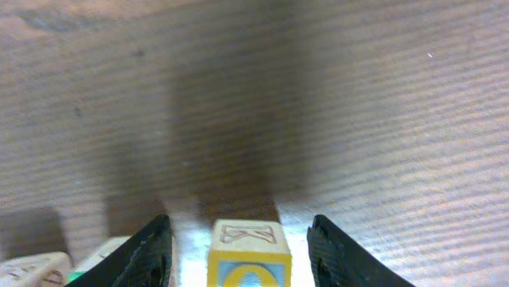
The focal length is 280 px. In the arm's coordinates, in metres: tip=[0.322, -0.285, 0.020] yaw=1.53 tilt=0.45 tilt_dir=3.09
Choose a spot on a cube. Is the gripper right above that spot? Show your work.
Cube: pixel (250, 254)
Spot straight below the gripper: (235, 228)
Error right in the picture: about 0.004 m
Error up in the picture: about -0.005 m
Picture right, in the arm's axes = (cos(yaw), sin(yaw)) = (cos(1.53), sin(1.53)) = (0.041, 0.999)
Picture up, in the arm's axes = (-sin(yaw), cos(yaw)) = (-0.999, 0.041)
Move = error right * picture right + error up * picture up = 0.004 * (0.041, 0.999) + (-0.005) * (-0.999, 0.041) = (0.005, 0.004) m
Target = tip + move = (0.322, -0.285) + (0.005, 0.004) = (0.327, -0.281) m
Distance to move = sqrt(0.005^2 + 0.004^2) = 0.006 m
Lined up (within 0.02 m)? 0.006 < 0.02, so yes
